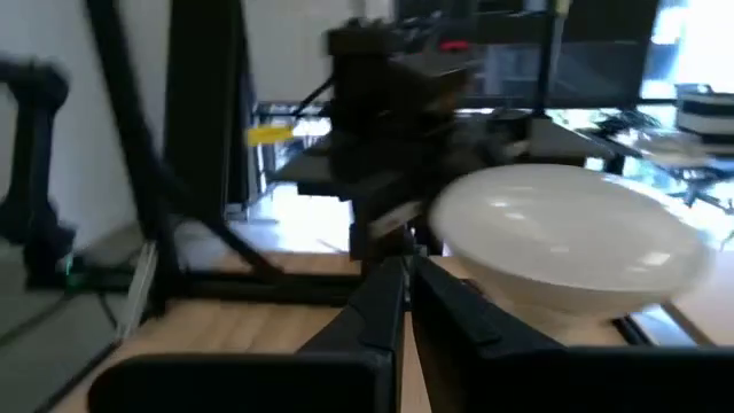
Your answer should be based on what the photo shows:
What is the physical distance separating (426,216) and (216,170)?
2.757 meters

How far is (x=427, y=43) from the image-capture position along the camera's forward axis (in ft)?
3.234

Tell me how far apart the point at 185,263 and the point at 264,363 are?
2.343 ft

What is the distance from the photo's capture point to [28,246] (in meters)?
0.633

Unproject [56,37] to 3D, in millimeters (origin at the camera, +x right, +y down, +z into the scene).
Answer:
(-1837, -985, 2134)

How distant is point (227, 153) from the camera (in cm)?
271.5

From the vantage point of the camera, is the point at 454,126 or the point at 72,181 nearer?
the point at 454,126

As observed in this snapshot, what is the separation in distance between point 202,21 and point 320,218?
5.253ft

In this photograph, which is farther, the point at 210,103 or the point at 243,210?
the point at 243,210

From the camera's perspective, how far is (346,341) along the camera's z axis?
2.37 inches

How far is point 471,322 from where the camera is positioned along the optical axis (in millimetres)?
66

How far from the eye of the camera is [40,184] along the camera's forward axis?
0.634 meters

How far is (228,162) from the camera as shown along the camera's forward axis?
9.017 ft

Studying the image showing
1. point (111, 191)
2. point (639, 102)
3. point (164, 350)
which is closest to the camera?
point (164, 350)

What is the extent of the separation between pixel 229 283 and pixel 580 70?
3.132 meters

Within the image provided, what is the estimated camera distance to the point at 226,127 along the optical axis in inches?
104.68

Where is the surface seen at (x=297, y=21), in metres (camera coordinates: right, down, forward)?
(-0.543, -1.328, 2.640)
